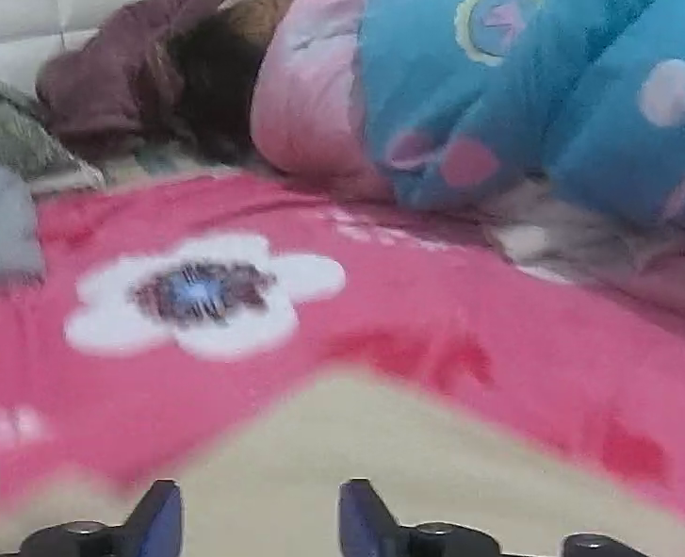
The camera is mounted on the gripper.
Operator: Out of the point at x=626, y=353 and the point at x=227, y=238, which is closer in?
Robot: The point at x=626, y=353
Operator: farther from camera: the point at x=506, y=120 or the point at x=187, y=360?
Robot: The point at x=506, y=120
Operator: Estimate the distance from the camera to the point at x=298, y=473.
Robot: About 30 cm
Operator: I'd like to know the distance between the point at x=298, y=473 and the point at x=434, y=155.
Robot: About 47 cm
